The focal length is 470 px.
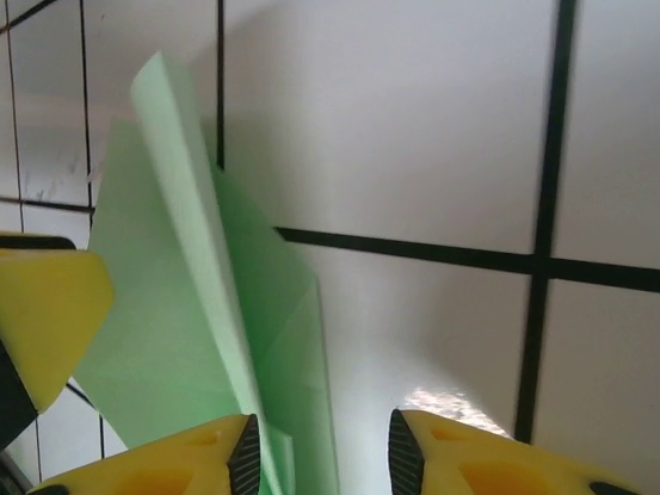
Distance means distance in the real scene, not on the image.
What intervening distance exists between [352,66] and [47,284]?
0.288ft

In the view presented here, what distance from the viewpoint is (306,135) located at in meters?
0.128

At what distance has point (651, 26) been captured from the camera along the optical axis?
0.256 ft

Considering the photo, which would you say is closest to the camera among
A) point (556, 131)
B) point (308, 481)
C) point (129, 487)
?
point (129, 487)

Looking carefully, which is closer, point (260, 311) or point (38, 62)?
point (260, 311)

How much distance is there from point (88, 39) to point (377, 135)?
16.2 cm

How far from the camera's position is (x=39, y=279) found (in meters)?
0.101

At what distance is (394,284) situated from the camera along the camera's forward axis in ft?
0.371

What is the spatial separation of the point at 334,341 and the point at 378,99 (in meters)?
0.063

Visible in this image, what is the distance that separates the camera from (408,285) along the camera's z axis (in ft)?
0.363

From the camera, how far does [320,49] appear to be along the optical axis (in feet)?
0.400

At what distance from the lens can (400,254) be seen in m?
0.111

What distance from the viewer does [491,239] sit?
0.097m

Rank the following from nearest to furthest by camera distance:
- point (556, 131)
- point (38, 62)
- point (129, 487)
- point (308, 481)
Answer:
point (129, 487) → point (556, 131) → point (308, 481) → point (38, 62)

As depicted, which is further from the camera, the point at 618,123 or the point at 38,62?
the point at 38,62

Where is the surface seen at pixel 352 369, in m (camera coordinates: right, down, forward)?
(0.006, 0.032, 0.124)

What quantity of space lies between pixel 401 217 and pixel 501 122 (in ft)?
0.097

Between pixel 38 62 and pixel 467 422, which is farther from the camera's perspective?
pixel 38 62

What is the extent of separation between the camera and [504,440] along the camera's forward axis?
0.246ft

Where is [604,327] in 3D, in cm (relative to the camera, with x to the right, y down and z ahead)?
(4.9, 1.4, 8.5)

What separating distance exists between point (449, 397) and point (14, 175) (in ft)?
0.967

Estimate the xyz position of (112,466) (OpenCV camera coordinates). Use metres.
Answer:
(-0.032, 0.032, 0.067)
